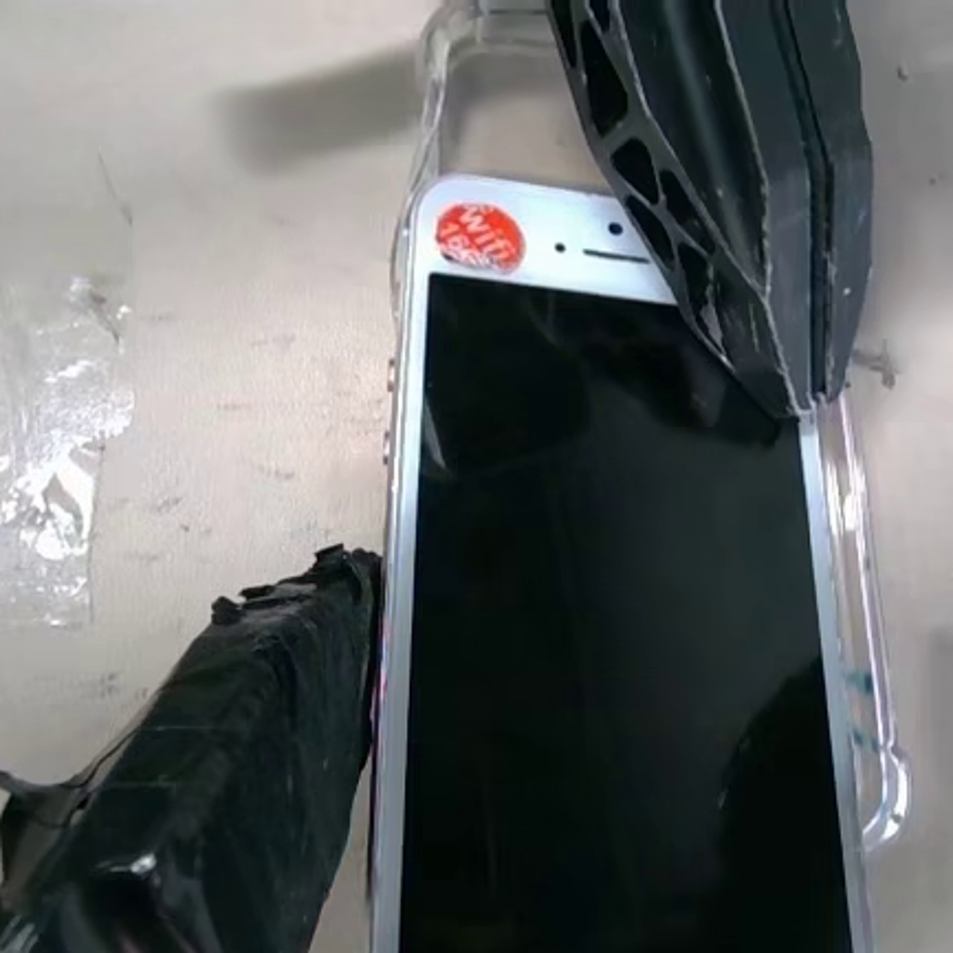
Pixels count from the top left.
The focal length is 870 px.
How much is the width of the red sticker at <478, 232> in centimeters?
Answer: 1.2 cm
the depth at the red sticker at <478, 232> in centimeters?
Answer: 11.8 cm
